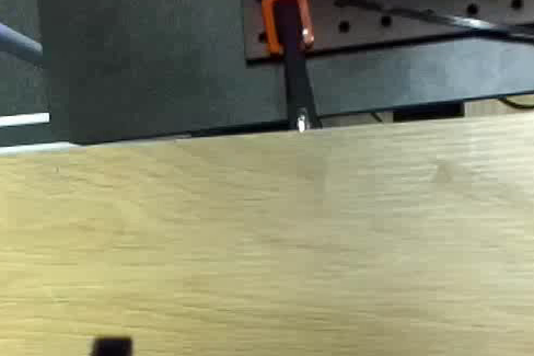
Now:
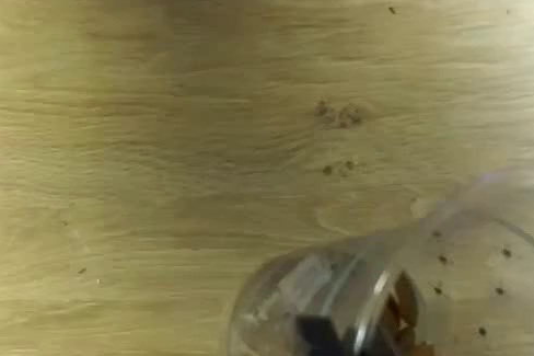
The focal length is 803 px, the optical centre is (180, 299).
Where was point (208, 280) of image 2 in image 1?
out of view
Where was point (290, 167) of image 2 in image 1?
out of view
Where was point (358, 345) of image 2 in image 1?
on the gripper
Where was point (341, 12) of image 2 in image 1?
out of view
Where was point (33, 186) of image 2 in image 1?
out of view
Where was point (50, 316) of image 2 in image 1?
out of view
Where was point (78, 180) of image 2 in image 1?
out of view
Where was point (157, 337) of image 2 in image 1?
out of view
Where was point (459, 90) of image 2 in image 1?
out of view
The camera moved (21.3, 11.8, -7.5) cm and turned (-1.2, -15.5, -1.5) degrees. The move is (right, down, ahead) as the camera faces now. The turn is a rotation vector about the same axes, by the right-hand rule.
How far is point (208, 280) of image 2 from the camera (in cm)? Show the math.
Match in image 1: out of view, so can't triangulate
Estimated depth ≈ 45.2 cm
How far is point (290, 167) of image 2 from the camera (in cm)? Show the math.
Match in image 1: out of view, so can't triangulate
Estimated depth ≈ 42.1 cm
